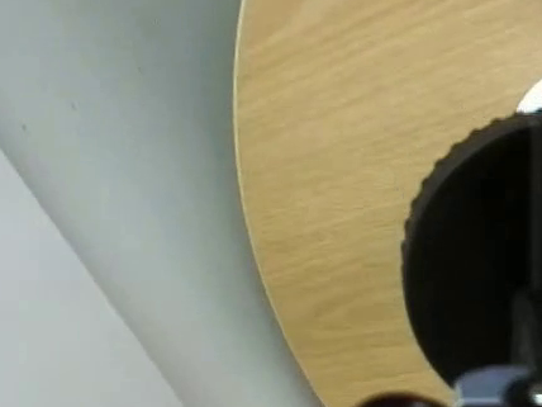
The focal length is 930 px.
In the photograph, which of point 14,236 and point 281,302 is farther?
point 281,302

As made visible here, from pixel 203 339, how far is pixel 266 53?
0.202 meters

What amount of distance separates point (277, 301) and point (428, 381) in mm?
119

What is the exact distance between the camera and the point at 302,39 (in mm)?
568

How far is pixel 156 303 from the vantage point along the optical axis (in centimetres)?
62.5

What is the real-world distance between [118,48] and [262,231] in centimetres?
17.7

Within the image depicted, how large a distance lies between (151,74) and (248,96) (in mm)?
150

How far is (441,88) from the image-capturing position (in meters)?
0.552

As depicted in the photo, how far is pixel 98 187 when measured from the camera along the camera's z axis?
24.41 inches

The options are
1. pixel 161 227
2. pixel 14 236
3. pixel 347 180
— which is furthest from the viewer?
pixel 161 227

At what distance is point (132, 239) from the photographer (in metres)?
0.629

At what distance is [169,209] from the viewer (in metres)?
0.673

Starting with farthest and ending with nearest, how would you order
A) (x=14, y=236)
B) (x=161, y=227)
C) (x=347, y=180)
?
(x=161, y=227), (x=347, y=180), (x=14, y=236)

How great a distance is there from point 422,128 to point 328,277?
0.125 m

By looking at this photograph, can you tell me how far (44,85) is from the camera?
615mm

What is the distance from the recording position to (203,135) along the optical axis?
0.741m

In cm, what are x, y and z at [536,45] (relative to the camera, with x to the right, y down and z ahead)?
(15.2, -9.2, 52.3)

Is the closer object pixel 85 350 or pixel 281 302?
pixel 85 350

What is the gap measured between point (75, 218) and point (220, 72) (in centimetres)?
25.6

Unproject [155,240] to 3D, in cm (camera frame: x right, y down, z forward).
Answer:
(-7.6, 2.5, 64.8)

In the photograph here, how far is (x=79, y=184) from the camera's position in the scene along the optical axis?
0.608 m

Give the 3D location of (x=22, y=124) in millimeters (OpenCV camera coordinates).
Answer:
(-143, -45, 586)

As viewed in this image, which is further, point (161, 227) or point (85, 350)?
point (161, 227)
